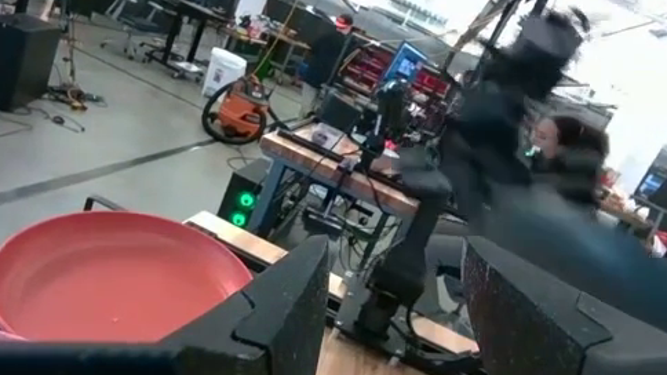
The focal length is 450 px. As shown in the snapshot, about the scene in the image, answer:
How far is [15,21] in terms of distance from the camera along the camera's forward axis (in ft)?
9.95

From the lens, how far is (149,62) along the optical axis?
559.7cm

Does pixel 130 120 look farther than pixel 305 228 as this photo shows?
Yes

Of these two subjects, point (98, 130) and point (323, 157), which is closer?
point (323, 157)

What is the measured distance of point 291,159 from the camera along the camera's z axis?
5.841 feet

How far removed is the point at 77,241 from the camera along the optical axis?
388 mm

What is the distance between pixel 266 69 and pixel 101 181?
9.170 ft

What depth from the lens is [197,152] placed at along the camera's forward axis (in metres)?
3.79

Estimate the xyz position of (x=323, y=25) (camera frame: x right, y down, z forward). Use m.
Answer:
(-0.113, -1.852, 5.073)

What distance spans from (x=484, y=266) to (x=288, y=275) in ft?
0.12

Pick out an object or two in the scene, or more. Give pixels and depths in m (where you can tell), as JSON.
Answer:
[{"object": "black plate", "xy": [579, 244]}, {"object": "orange plate", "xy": [110, 270], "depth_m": 0.394}]

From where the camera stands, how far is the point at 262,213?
2056 mm

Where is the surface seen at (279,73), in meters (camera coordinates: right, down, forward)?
(-0.620, -1.310, 5.156)

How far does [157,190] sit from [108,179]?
0.29 metres

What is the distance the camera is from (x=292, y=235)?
2.63m

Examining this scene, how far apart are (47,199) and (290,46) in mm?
3384

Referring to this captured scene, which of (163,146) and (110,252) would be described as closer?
(110,252)

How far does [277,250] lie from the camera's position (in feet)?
3.02
